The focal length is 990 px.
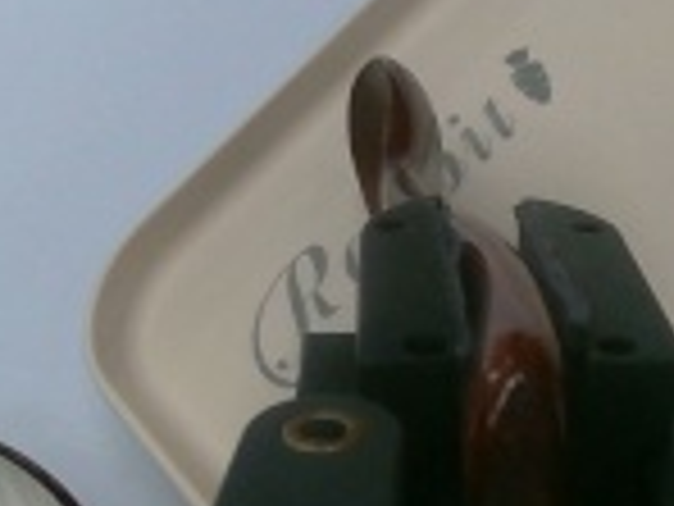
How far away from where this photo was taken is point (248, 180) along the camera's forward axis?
26.2 cm

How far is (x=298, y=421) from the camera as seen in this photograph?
3.13 inches

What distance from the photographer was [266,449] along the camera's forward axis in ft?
0.249

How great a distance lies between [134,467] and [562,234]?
0.499 ft

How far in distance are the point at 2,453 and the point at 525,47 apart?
0.154 meters

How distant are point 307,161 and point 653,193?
90mm

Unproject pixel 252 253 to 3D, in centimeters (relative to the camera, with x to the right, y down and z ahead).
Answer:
(-2.0, 0.0, 25.0)

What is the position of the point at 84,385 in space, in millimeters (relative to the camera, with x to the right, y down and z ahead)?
(-63, 34, 255)

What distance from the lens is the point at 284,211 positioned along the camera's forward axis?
25.3cm

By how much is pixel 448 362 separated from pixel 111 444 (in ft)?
0.566

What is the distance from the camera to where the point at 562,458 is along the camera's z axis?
3.38 inches

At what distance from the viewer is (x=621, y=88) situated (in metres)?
0.229

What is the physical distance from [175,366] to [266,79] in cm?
9.2

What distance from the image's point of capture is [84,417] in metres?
0.249

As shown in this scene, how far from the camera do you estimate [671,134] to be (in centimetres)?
21.6

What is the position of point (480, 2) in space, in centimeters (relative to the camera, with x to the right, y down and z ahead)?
(3.8, -6.6, 26.3)

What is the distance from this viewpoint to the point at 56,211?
0.970 ft

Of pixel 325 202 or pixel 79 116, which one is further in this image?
pixel 79 116
